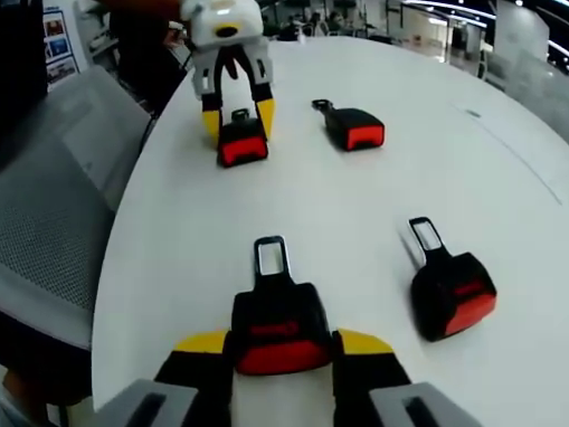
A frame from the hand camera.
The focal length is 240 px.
> For this image, determine the depth of the point at <284, 40>.
1.250 m
> the point at <293, 418> further from lens than the point at <352, 236>
(Y/N)
N
> Estimate how far from the lens the point at <181, 146> is.
0.298 m
> Which of the point at <157, 176> and the point at <382, 246> is the camera farther from?
the point at <157, 176>
> How far is the point at <221, 333> from me, looking through this camera?
0.096 m
> Taking depth into account, what's the distance between the point at <382, 246> and the point at <157, 176>?
0.255 m
> Work out how far the point at <352, 236> is from the point at <284, 40>.
1.584 m
